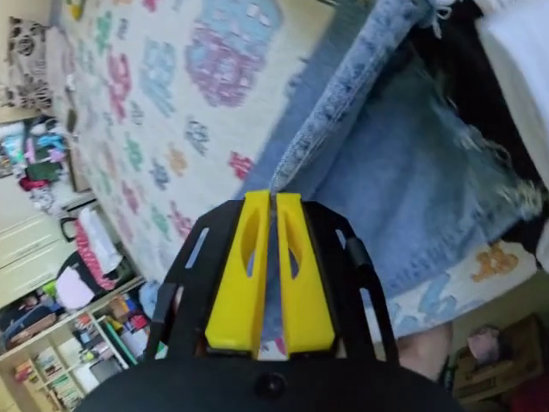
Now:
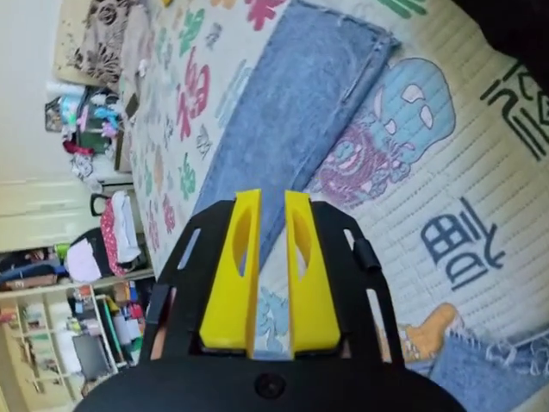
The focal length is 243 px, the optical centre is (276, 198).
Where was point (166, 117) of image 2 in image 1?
[103, 113]
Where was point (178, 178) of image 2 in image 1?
[127, 157]
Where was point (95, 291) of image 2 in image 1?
[94, 316]
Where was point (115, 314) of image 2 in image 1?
[121, 331]
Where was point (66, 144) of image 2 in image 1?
[22, 182]
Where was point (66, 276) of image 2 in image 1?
[63, 311]
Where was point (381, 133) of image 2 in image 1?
[242, 44]
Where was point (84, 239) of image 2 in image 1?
[67, 267]
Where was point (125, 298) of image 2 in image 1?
[124, 312]
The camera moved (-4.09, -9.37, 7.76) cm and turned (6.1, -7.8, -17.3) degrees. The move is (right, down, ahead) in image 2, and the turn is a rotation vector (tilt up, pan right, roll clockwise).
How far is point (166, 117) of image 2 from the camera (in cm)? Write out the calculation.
In image 1: (103, 113)
Lens distortion: too large to triangulate
Depth by eye ≈ 60.3 cm
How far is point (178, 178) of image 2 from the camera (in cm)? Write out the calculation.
In image 1: (127, 157)
Lens distortion: too large to triangulate
Depth by eye ≈ 53.5 cm
